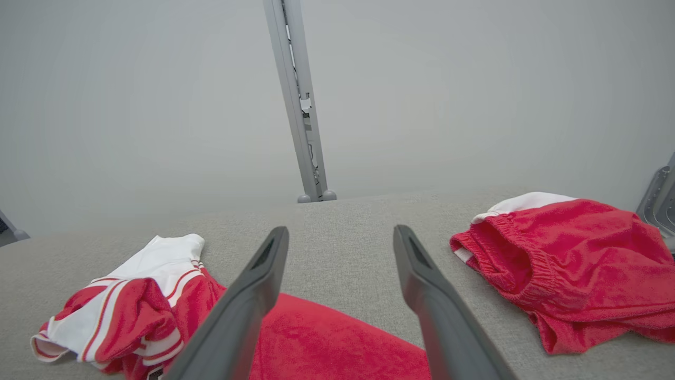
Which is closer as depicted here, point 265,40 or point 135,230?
point 135,230

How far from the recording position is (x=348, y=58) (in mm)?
571

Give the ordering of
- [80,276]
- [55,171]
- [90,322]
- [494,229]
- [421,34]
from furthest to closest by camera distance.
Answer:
[55,171], [421,34], [80,276], [494,229], [90,322]

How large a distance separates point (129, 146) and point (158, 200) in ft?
0.532

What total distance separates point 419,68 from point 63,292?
28.41 inches

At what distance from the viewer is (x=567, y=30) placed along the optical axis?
0.526 metres

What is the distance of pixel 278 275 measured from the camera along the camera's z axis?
89 millimetres

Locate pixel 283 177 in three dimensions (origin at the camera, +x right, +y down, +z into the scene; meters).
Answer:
(-0.146, -0.095, 0.718)

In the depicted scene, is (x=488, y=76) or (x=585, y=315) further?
(x=488, y=76)

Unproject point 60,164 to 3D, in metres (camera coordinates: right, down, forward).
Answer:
(-0.758, -0.128, 0.685)

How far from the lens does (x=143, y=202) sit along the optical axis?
751 millimetres

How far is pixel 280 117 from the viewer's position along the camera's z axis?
635 mm

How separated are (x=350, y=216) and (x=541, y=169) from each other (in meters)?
0.635

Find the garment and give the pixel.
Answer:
[327,342]

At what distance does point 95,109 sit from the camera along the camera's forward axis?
614 mm

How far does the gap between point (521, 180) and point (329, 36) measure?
2.041 feet

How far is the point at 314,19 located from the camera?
1.753ft

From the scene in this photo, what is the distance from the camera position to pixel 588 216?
0.813 feet
